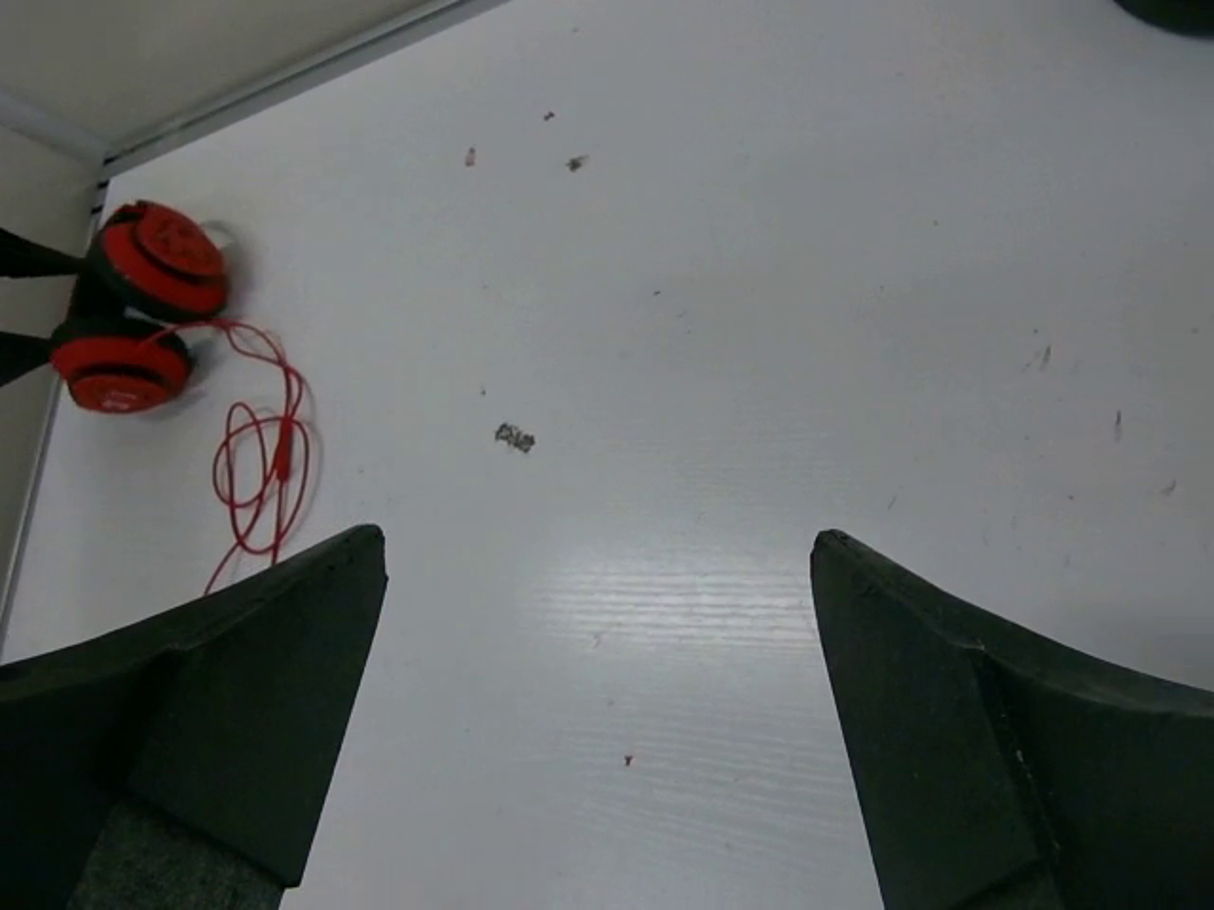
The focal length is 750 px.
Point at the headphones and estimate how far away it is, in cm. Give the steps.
Pixel: (148, 266)
Edge pixels: (103, 227), (144, 408)
Size in the image = sqrt((144 - 103)^2 + (408 - 227)^2) = 186 px
Actual size ≈ 13.3 cm
Depth = focal length * actual size / size in the image = 750 * 13.3 / 186 = 53.6 cm
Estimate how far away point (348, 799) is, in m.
0.42
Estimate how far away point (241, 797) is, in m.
0.10
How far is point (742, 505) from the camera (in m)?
0.34
